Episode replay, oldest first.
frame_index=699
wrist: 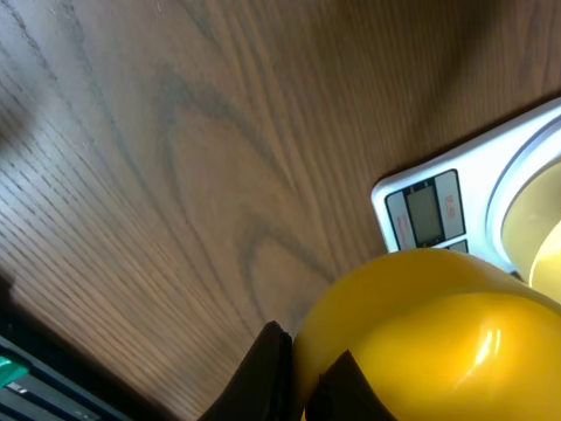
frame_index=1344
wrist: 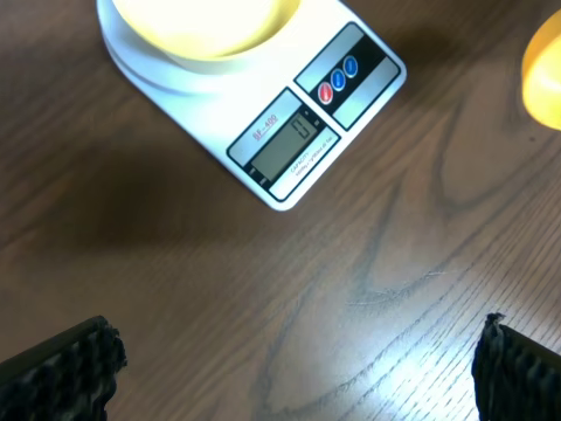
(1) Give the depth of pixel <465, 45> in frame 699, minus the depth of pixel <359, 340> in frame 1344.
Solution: -4.1 centimeters
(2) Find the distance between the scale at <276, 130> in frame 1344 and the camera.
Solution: 27.6 centimeters
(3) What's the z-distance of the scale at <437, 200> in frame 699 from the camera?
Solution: 27.4 centimeters
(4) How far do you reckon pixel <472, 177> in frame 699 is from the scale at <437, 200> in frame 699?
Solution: 2.9 centimeters
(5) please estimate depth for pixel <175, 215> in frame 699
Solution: 25.3 centimeters
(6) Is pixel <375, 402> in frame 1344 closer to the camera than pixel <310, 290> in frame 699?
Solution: yes
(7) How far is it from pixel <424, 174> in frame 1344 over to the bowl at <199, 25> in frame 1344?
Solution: 20.0 centimeters
